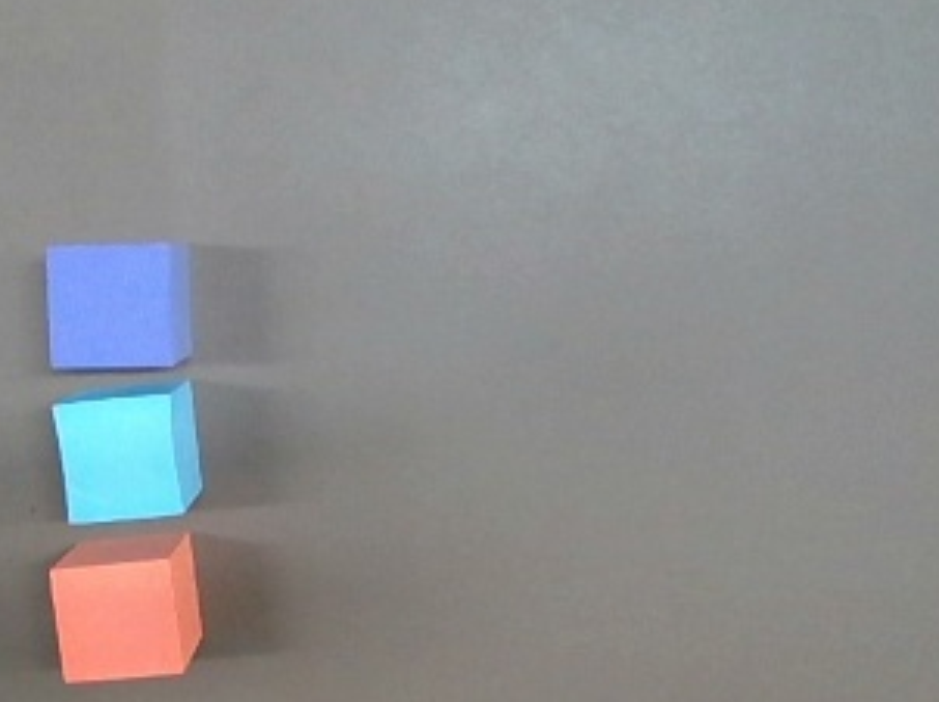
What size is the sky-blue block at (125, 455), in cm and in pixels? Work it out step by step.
Physical span ≈ 6.9 cm
Edges: (63, 463), (198, 446)
Apparent span = √((198 − 63)² + (463 − 446)²) = 136 px
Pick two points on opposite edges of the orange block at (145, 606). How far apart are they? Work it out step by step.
Physical span ≈ 7.3 cm
Edges: (56, 614), (198, 602)
Apparent span = √((198 − 56)² + (614 − 602)²) = 143 px
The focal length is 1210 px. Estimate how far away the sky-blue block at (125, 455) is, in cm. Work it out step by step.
Depth = focal length × physical span ÷ apparent span = 1210 × 6.9 ÷ 136 = 61.4 cm
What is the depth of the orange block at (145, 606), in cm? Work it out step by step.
Depth = focal length × physical span ÷ apparent span = 1210 × 7.3 ÷ 143 = 61.8 cm
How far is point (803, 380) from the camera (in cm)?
64.2
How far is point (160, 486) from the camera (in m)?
0.596
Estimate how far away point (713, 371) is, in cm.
64.2
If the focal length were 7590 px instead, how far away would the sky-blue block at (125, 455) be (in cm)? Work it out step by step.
Depth = focal length × physical span ÷ apparent span = 7590 × 6.9 ÷ 136 = 385.1 cm
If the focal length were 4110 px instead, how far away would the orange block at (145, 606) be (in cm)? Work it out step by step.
Depth = focal length × physical span ÷ apparent span = 4110 × 7.3 ÷ 143 = 209.8 cm
